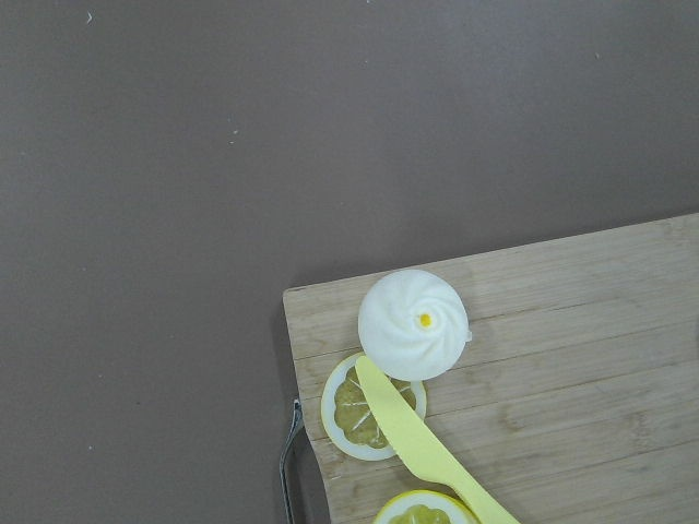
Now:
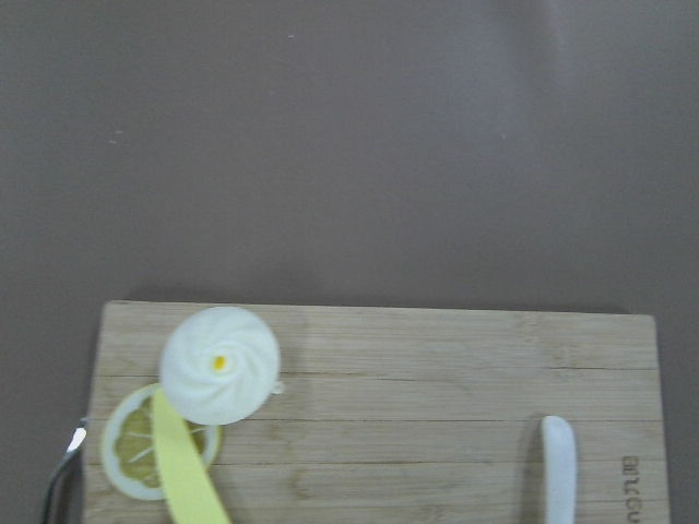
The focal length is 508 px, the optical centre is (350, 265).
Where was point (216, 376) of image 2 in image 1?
[426, 332]
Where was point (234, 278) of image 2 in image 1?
[389, 247]
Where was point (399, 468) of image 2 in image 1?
[593, 387]
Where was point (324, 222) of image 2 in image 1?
[457, 176]
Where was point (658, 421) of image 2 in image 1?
out of view
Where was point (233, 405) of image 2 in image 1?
[443, 356]
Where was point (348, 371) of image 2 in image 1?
[523, 308]
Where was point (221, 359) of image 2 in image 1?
[425, 317]
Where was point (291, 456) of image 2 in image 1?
[492, 396]
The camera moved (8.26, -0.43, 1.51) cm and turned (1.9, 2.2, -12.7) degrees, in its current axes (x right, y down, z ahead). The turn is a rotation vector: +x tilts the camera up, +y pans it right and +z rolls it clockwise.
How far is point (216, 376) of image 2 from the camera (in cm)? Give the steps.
In image 1: (426, 332)
Lens distortion: small
With the camera's turn undone = (426, 332) rotated by (-1.9, -2.2, 12.7) degrees = (388, 362)
Shift in x = 388 - 216 = 172 px
Pixels from centre = 388 - 350 = 38 px
Depth = (focal length · move right - pixels from centre · move ahead) / shift = (508 · 8.26 - 38 · 1.51) / 172 = (4196.08 - 57.38) / 172 = 4138.7 / 172 = 24.1 cm
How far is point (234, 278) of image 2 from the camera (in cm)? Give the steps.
In image 1: (389, 247)
Lens distortion: small
With the camera's turn undone = (389, 247) rotated by (-1.9, -2.2, 12.7) degrees = (371, 271)
Shift in x = 371 - 234 = 137 px
Pixels from centre = 371 - 350 = 21 px
Depth = (focal length · move right - pixels from centre · move ahead) / shift = (508 · 8.26 - 21 · 1.51) / 137 = (4196.08 - 31.71) / 137 = 4164.37 / 137 = 30.4 cm
